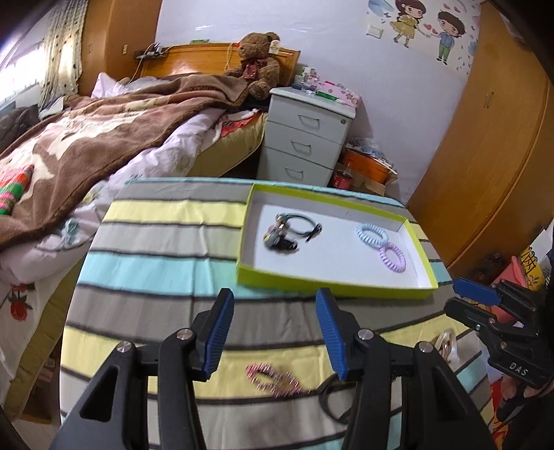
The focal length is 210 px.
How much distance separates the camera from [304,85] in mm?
911

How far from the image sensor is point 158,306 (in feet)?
0.599

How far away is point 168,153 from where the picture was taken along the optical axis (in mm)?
485

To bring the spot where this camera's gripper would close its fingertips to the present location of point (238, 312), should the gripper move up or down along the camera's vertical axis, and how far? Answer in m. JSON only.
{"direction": "down", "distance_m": 0.039}

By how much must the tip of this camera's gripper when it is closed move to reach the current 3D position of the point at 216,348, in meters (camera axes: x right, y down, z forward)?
(-0.024, 0.012, -0.051)

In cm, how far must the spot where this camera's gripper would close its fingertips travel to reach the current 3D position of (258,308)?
8.7

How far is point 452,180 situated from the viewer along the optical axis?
775mm

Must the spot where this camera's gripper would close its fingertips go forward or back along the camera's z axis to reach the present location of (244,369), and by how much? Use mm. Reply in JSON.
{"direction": "forward", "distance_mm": 33}

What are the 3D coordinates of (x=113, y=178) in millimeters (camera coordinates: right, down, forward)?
(-376, -139, 380)

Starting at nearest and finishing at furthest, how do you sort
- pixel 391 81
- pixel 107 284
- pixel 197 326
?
pixel 197 326 < pixel 107 284 < pixel 391 81

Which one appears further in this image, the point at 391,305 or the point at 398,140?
the point at 398,140

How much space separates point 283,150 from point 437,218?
87.7 centimetres

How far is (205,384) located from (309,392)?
0.094m

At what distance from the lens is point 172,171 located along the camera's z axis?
49.9 centimetres

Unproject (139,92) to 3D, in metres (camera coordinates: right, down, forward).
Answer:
(-0.777, -0.844, 0.831)

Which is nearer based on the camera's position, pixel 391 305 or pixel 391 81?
pixel 391 305

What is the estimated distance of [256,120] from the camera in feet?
3.038

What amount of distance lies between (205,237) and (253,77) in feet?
3.447

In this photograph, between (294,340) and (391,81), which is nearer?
(294,340)

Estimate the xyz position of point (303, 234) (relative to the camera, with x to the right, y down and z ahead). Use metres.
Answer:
(0.040, -0.005, 0.286)

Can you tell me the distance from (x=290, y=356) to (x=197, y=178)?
0.993 feet

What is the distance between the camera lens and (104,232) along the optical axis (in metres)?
0.222

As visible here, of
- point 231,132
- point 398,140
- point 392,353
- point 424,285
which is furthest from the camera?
point 398,140

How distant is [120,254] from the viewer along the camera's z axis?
20.9cm

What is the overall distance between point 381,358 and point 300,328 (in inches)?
5.90

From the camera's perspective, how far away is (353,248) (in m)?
0.295

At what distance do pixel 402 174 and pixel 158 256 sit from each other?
1537mm
